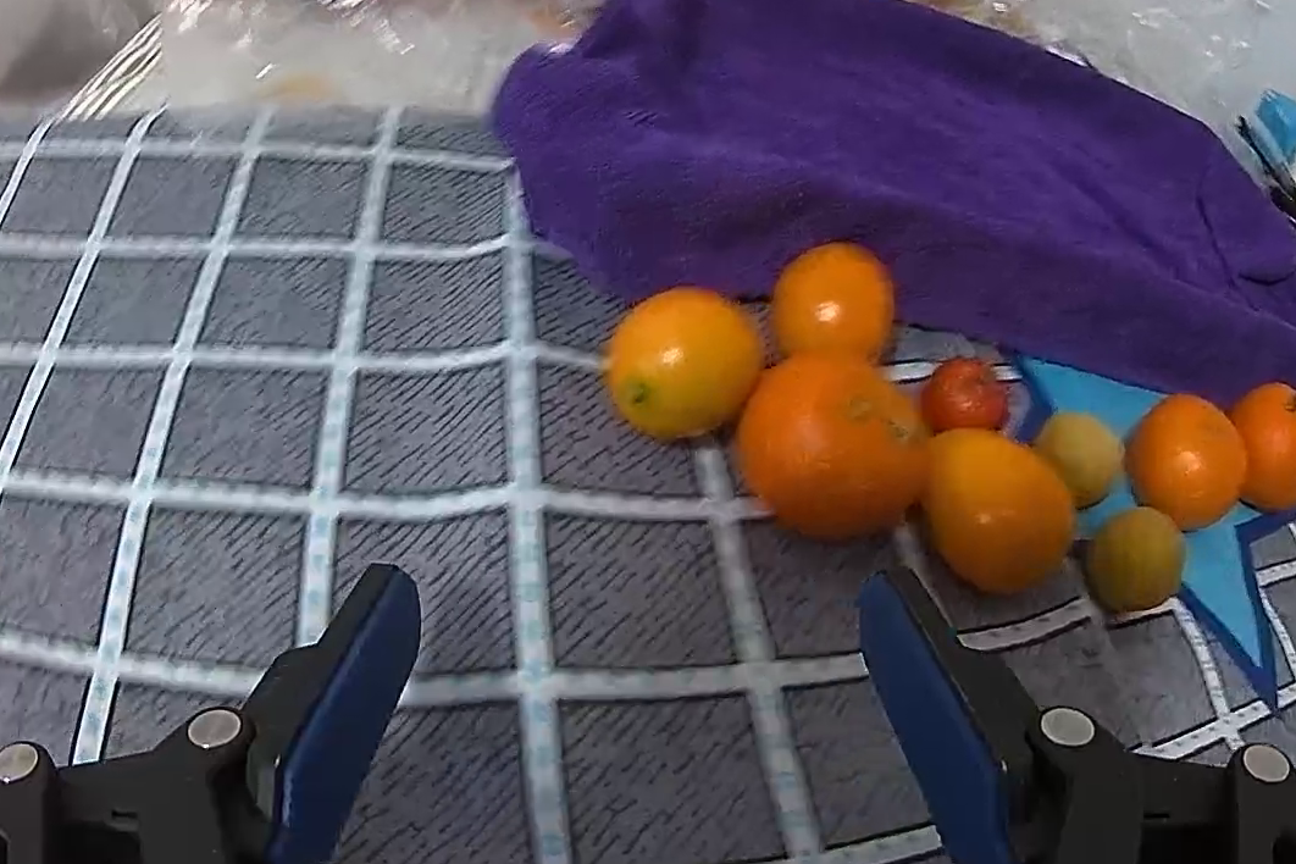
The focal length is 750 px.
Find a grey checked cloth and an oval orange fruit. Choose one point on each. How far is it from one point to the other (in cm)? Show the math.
Grey checked cloth: at (169, 374), depth ≈ 14.6 cm
Oval orange fruit: at (826, 439), depth ≈ 14.0 cm
Difference in the image plane ≈ 14.3 cm
Depth difference = 14.6 - 14.0 = 0.6 cm
Straight-line distance = sqrt(difference in the image plane^2 + depth difference^2) = sqrt(14.3^2 + 0.6^2) = 14.3 cm
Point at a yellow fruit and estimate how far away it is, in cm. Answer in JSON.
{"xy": [1078, 446], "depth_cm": 16.1}
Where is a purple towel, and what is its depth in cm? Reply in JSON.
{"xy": [738, 115], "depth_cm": 25.7}
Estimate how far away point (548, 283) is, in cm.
18.4
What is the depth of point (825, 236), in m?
0.183
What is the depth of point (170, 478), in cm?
13.0
